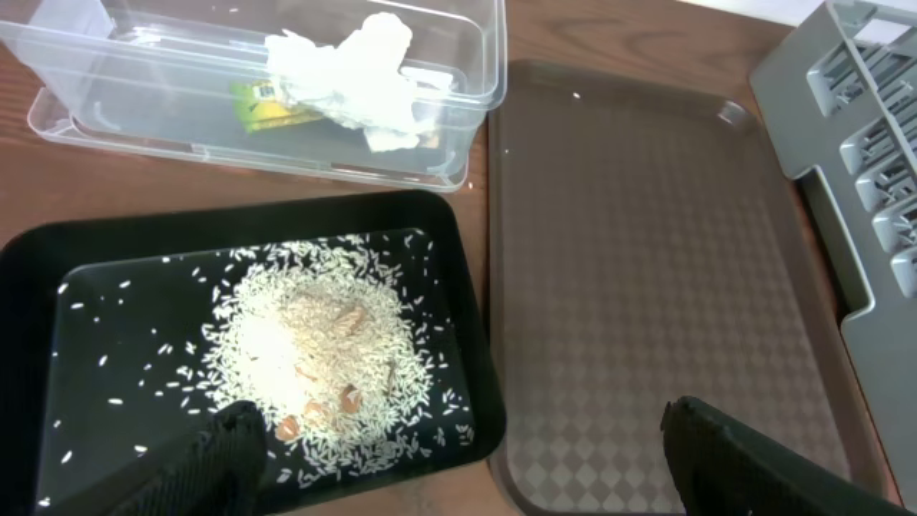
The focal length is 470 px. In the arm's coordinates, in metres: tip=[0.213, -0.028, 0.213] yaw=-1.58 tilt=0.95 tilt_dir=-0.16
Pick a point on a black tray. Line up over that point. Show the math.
Black tray: at (72, 250)
Going straight down, the gripper lands at: (383, 472)
Gap right in the picture ~ -0.208 m
Gap up in the picture ~ 0.122 m
Picture right, in the arm's axes = (cos(yaw), sin(yaw)) = (cos(-1.58), sin(-1.58)) = (-0.009, -1.000)
Picture up, in the arm's axes = (-sin(yaw), cos(yaw)) = (1.000, -0.009)
Move = gap right * picture right + gap up * picture up = -0.208 * (-0.009, -1.000) + 0.122 * (1.000, -0.009) = (0.124, 0.207) m
New position = tip + move = (0.213, -0.028) + (0.124, 0.207) = (0.337, 0.179) m
Length of the move = sqrt(0.124**2 + 0.207**2) = 0.241 m
Lined up before moving (within 0.02 m)? 0.241 >= 0.02, so no
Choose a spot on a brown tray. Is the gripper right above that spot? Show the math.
Brown tray: at (656, 307)
Going straight down, the gripper lands at: (383, 472)
Gap right in the picture ~ 0.209 m
Gap up in the picture ~ 0.126 m
Picture right, in the arm's axes = (cos(yaw), sin(yaw)) = (cos(-1.58), sin(-1.58)) = (-0.009, -1.000)
Picture up, in the arm's axes = (-sin(yaw), cos(yaw)) = (1.000, -0.009)
Move = gap right * picture right + gap up * picture up = 0.209 * (-0.009, -1.000) + 0.126 * (1.000, -0.009) = (0.124, -0.210) m
New position = tip + move = (0.213, -0.028) + (0.124, -0.210) = (0.337, -0.238) m
Length of the move = sqrt(0.124**2 + (-0.210)**2) = 0.244 m
Lined up (within 0.02 m)? 0.244 >= 0.02, so no
